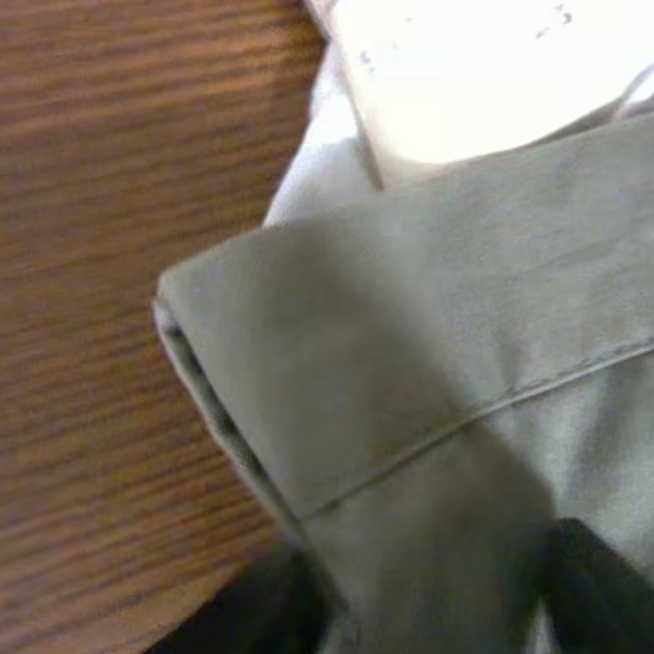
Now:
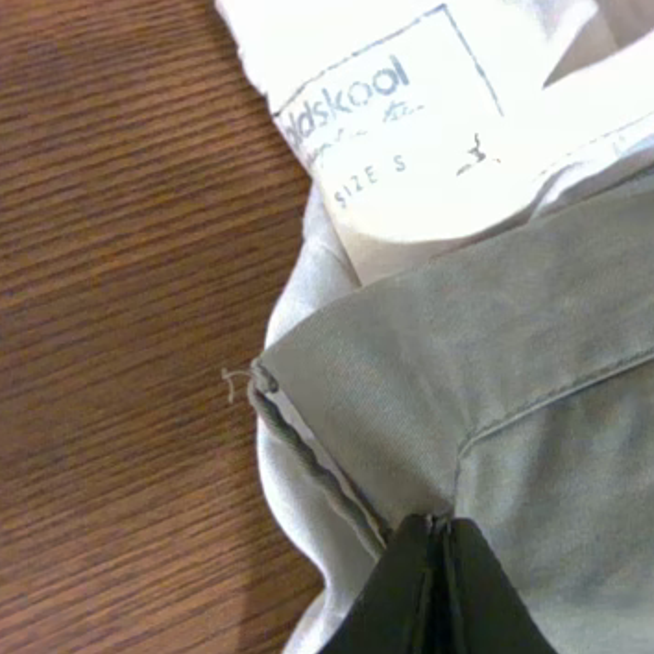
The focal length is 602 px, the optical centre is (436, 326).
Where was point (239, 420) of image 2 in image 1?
hidden
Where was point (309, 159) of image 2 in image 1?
[329, 2]
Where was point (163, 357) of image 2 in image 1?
[106, 258]
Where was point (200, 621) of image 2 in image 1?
[135, 613]
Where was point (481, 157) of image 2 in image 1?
[566, 19]
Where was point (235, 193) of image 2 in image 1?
[221, 49]
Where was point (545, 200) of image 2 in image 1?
[635, 97]
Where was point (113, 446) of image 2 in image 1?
[28, 372]
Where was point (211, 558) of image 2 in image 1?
[155, 531]
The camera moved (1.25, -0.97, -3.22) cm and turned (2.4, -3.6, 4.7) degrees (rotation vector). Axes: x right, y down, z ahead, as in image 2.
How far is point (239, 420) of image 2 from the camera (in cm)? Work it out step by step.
Match in image 1: hidden, so can't triangulate
Depth ≈ 13.6 cm
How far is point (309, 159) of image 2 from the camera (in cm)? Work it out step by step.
Match in image 1: (329, 2)
Lens distortion: small
Without the rotation = (329, 2) rotated by (-2.4, 3.6, -4.7) degrees = (345, 45)
Shift in y = 45 - 159 = -114 px
Pixels from centre = 45 - 326 = -281 px
Depth = (focal length × move down - pixels from centre × move ahead) / shift = (602 × (-0.97) - (-281) × (-3.22)) / (-114) = (-583.94 - 904.82) / (-114) = -1488.76 / (-114) = 13.1 cm
